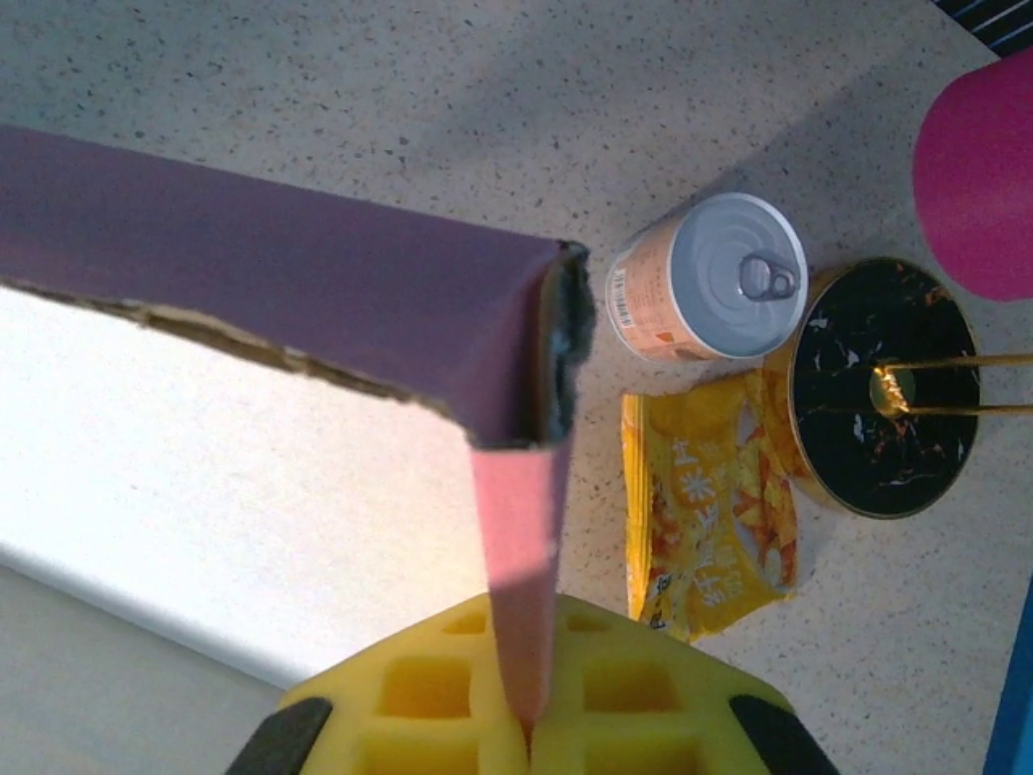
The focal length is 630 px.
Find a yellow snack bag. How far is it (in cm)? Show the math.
Location: (712, 515)
Endpoints: (704, 385), (715, 632)
Size in the image = √((715 − 704)² + (632 − 385)²) = 247 px
Real size ≈ 12.6 cm
Distance from the camera = focal length × real size ÷ size in the image = 630 × 12.6 ÷ 247 = 32.1 cm
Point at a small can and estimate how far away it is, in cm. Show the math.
Location: (707, 286)
Endpoints: (606, 282), (806, 271)
Size in the image = √((806 − 606)² + (282 − 271)²) = 200 px
Real size ≈ 9.5 cm
Distance from the camera = focal length × real size ÷ size in the image = 630 × 9.5 ÷ 200 = 29.9 cm
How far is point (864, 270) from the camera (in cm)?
36.3
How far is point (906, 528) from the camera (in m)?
0.401
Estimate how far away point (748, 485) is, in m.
0.335
